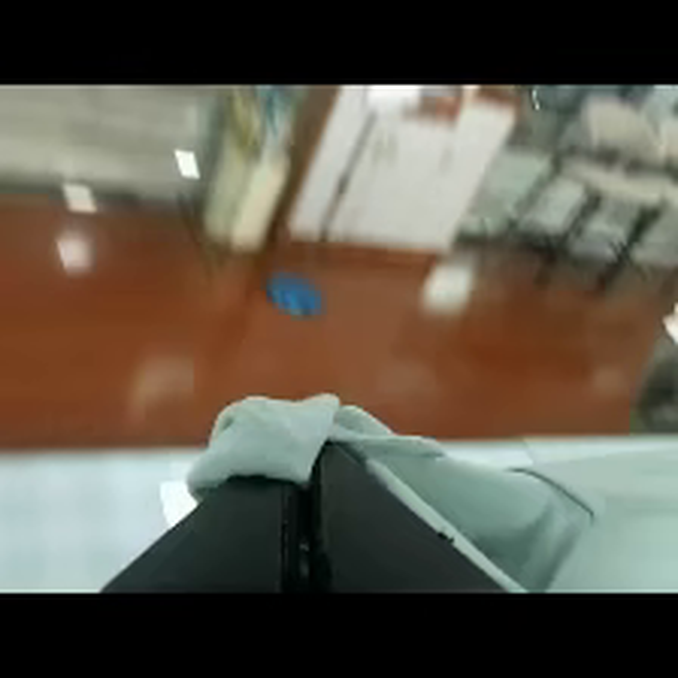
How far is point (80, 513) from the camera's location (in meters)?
0.85

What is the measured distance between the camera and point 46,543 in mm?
798

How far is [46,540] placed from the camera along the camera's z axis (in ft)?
2.63

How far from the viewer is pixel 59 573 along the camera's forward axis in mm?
771

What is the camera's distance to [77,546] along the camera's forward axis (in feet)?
2.64

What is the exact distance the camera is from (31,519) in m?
0.82

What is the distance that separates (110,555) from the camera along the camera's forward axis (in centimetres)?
81.0

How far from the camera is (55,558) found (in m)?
0.79
